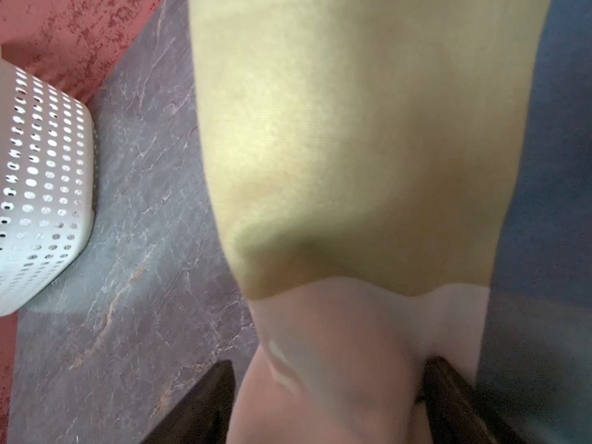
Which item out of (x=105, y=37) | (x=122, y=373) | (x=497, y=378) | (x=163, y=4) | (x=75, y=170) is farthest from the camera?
(x=105, y=37)

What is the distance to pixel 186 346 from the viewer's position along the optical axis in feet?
0.662

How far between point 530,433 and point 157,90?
33.9 cm

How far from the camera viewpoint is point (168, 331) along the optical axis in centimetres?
21.7

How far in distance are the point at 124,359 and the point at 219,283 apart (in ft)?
0.443

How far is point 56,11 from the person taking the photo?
1.026 feet

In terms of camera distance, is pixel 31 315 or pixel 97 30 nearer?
pixel 97 30

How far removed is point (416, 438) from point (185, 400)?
0.223 ft

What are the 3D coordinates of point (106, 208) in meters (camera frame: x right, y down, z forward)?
(-0.199, -0.013, 0.318)

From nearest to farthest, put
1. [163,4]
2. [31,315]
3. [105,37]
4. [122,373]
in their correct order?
[122,373]
[163,4]
[105,37]
[31,315]

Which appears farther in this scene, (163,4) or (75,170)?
(75,170)

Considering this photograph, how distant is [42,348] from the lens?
38.4cm

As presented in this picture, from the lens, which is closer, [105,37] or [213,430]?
[213,430]

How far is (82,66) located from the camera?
0.373m

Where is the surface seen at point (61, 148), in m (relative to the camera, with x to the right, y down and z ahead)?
(-0.240, -0.072, 0.313)

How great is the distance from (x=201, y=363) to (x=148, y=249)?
110mm

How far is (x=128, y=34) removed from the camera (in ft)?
1.124

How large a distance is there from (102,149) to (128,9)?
0.486 ft

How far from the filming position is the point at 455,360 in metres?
0.082

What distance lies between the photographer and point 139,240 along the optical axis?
0.263m

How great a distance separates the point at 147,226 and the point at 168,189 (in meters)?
0.040

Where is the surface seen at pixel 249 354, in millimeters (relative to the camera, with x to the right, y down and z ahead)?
(-26, 72, 164)

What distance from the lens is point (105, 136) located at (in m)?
0.349
